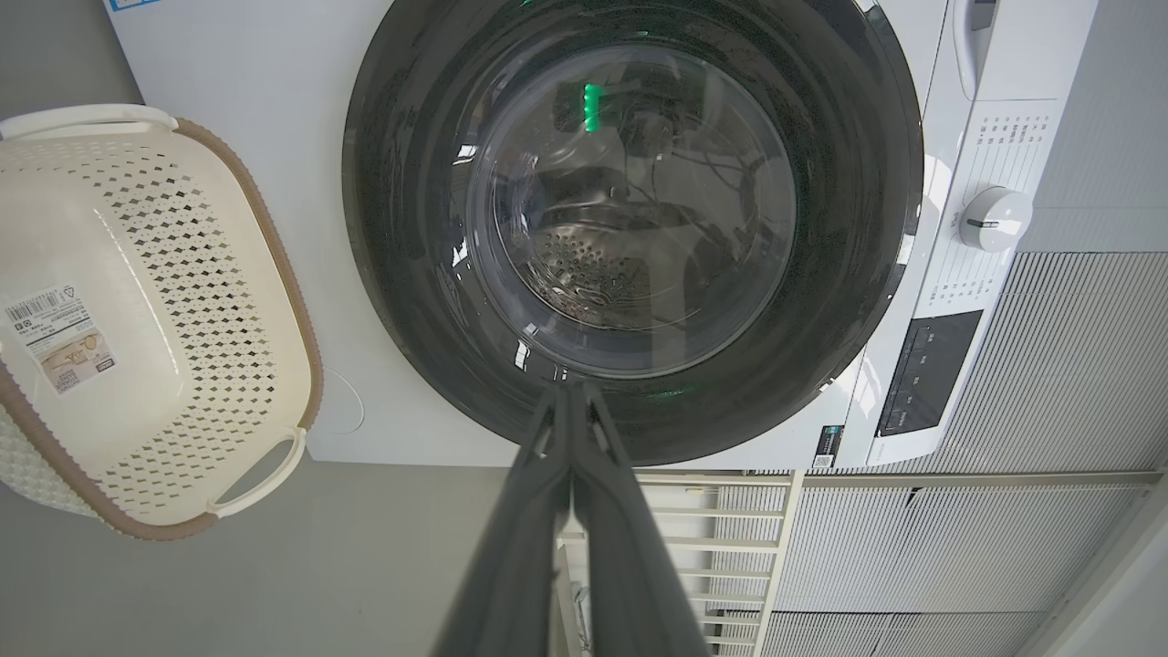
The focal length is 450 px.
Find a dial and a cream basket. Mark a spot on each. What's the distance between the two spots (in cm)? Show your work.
Dial: at (995, 217), depth ≈ 32.6 cm
Cream basket: at (160, 359), depth ≈ 40.4 cm
Difference across the image ≈ 72.2 cm
Depth difference = 40.4 - 32.6 = 7.8 cm
Total distance = √(difference across the image² + depth difference²) = √(72.2² + 7.8²) = 72.6 cm
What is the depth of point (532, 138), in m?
0.369
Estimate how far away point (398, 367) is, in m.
0.478
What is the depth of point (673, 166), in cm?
36.8
